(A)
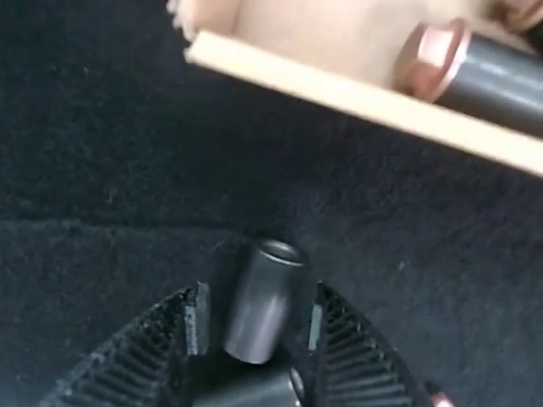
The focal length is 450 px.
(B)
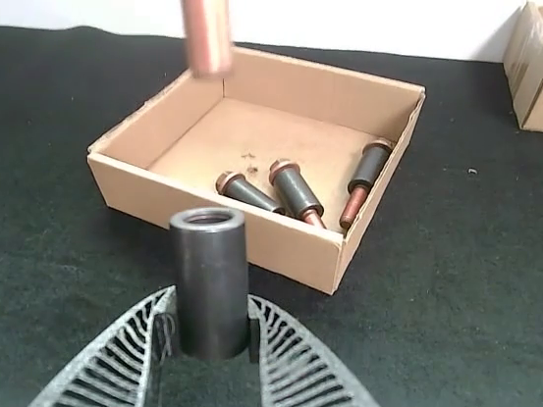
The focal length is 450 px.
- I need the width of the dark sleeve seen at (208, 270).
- approximately 1.9 cm
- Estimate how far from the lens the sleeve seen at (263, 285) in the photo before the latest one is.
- approximately 13.2 cm
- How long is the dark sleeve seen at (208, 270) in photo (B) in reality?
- approximately 4.2 cm
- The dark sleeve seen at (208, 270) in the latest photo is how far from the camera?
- approximately 11.2 cm
